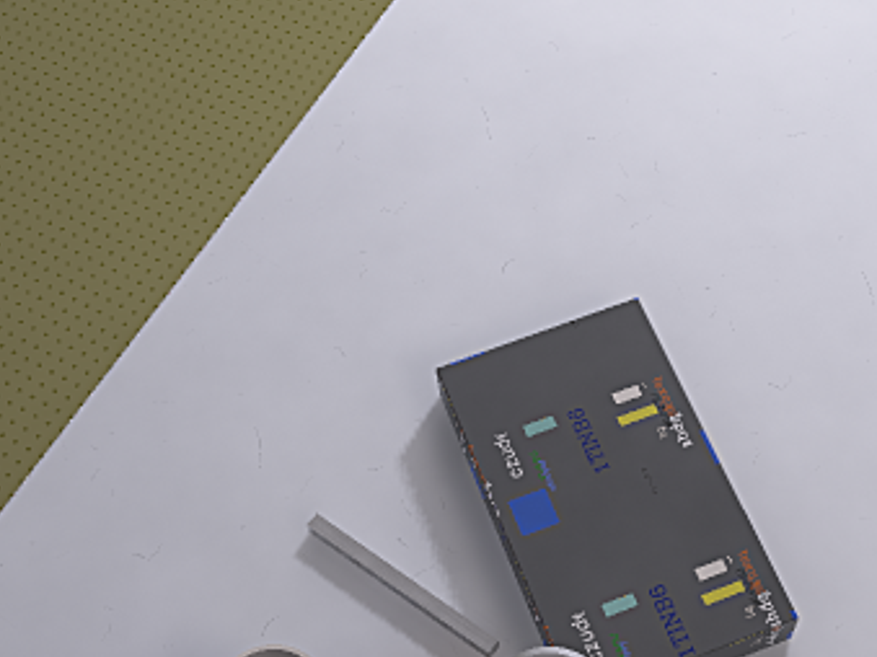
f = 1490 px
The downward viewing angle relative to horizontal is 59 deg.
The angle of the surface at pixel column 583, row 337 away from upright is 90 deg.
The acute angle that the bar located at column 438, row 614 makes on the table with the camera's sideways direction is 38 deg.
